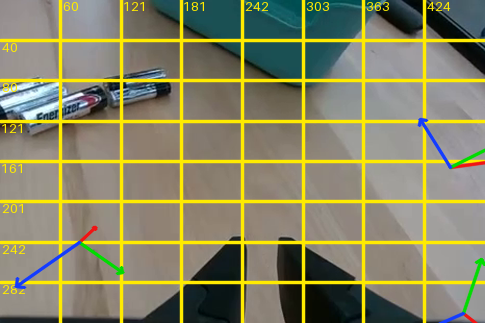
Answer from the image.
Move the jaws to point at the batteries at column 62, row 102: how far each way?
Left 10.9 centimetres, up 3.5 centimetres.
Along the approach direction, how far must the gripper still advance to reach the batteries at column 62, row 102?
10.5 centimetres.
